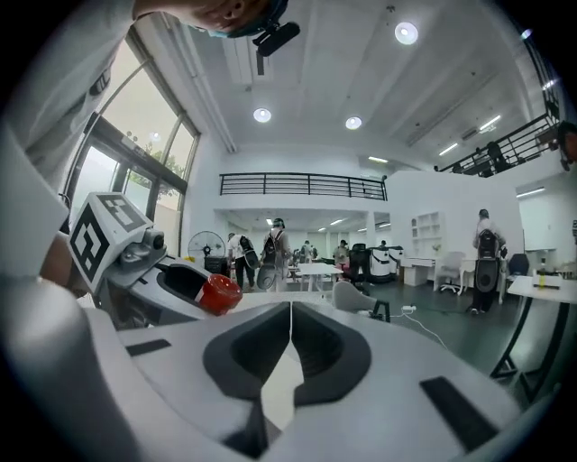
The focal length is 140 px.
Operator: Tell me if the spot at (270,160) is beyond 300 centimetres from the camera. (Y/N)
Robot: Y
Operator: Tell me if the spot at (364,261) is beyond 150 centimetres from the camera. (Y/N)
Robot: Y
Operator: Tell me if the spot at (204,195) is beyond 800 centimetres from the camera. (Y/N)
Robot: N
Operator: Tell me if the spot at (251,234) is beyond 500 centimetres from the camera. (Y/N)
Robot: Y
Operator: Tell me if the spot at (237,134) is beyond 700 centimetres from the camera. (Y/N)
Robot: N
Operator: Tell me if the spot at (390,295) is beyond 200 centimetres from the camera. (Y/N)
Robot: Y
